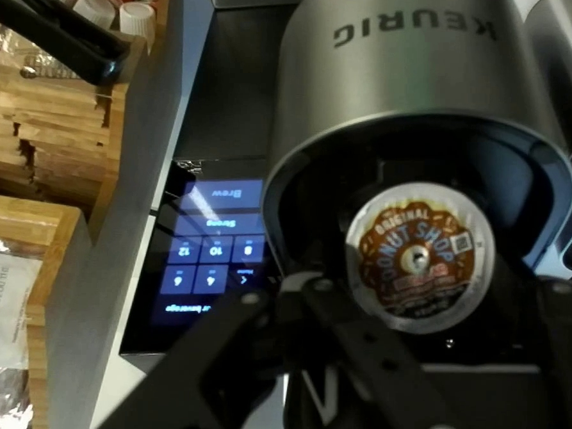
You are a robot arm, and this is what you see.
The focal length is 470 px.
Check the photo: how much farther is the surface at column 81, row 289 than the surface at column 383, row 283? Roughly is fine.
Roughly 11 cm.

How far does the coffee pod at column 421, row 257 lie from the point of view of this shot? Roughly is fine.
It's about 15 cm away.

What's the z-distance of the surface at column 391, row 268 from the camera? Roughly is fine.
Roughly 15 cm from the viewpoint.

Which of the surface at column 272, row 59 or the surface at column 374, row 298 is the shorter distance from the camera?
It looks like the surface at column 374, row 298 is nearer.

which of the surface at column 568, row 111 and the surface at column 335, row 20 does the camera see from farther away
That would be the surface at column 568, row 111.

